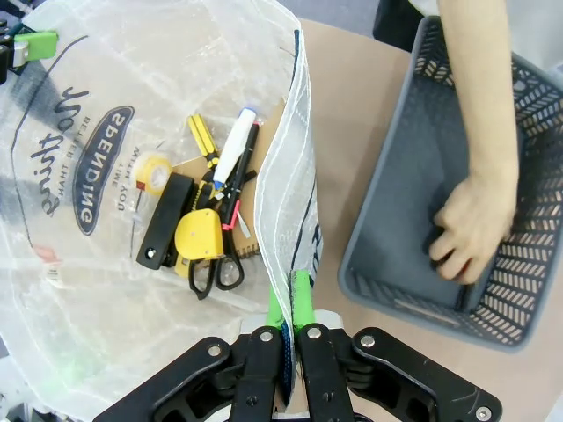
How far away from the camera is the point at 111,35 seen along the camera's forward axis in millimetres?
195

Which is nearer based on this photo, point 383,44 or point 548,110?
point 548,110

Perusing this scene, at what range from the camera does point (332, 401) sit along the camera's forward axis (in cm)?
7.0

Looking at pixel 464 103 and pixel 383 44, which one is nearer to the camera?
pixel 464 103

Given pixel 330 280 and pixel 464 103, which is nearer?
pixel 464 103

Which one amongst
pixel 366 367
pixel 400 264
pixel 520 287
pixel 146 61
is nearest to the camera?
pixel 366 367

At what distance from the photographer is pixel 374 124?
1.328 feet

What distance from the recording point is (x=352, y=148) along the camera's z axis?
405 mm

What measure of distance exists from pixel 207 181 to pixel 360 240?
0.648ft

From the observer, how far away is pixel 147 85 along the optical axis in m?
0.261

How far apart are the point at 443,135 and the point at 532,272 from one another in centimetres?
21.4

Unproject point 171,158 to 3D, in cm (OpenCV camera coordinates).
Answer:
(-13.2, -6.8, 34.9)

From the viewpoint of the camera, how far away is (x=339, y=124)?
0.411 m

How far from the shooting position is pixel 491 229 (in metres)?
0.291

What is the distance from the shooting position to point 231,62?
0.257 meters

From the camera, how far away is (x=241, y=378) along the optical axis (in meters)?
0.080

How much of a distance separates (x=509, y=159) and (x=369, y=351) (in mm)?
278

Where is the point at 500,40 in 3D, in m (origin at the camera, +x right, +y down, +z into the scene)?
(0.195, -0.160, 0.211)

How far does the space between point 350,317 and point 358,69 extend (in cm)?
34.0

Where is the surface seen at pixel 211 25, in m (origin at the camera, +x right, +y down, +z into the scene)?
(-0.057, -0.148, 0.210)

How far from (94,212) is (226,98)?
177 millimetres

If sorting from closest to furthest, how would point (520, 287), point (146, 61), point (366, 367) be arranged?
point (366, 367) < point (146, 61) < point (520, 287)

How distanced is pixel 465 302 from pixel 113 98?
18.23 inches
